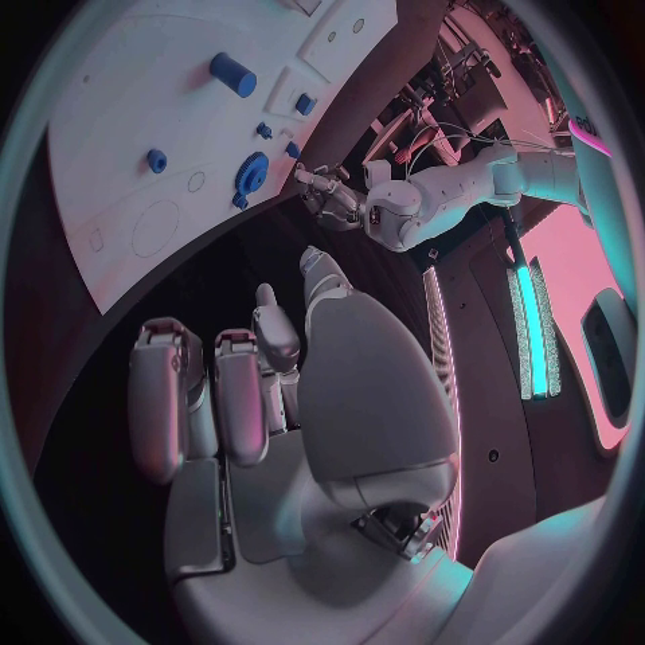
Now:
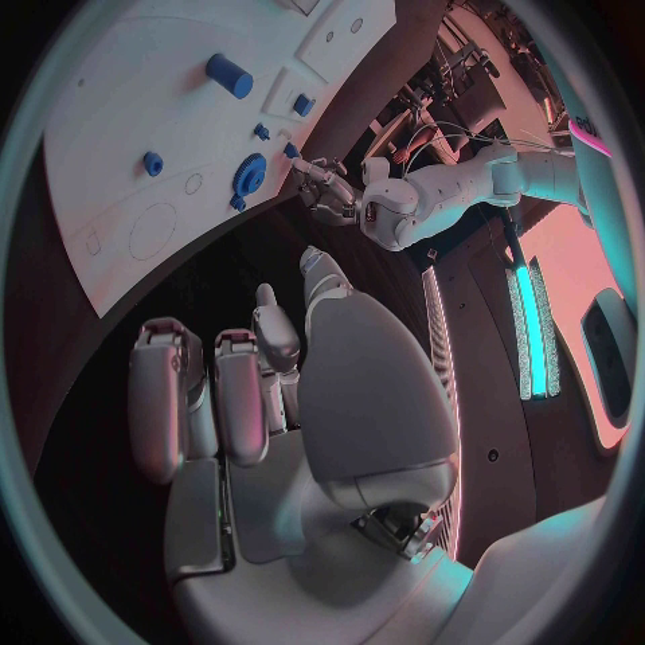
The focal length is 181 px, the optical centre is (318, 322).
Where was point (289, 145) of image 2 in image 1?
[291, 144]
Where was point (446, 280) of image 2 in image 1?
[447, 280]
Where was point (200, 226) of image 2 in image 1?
[203, 224]
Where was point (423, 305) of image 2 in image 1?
[425, 306]
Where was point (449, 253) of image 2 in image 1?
[450, 253]
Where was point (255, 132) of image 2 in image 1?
[258, 131]
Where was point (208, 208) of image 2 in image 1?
[211, 206]
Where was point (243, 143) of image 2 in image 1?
[246, 141]
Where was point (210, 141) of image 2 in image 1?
[213, 140]
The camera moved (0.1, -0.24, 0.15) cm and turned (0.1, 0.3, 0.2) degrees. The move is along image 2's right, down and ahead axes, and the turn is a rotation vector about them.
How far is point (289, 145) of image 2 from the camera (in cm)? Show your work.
Same point in image 1: (291, 144)
Lens distortion: small
With the camera's turn undone = (291, 144) rotated by (-0.1, -0.3, -0.2) degrees = (289, 145)
Disparity in x = 289 − 289 = 0 px, too small to triangulate
Estimated depth ≈ 25.5 cm
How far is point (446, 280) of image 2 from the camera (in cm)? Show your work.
Same point in image 1: (447, 280)
Lens distortion: too large to triangulate
Estimated depth ≈ 201.9 cm
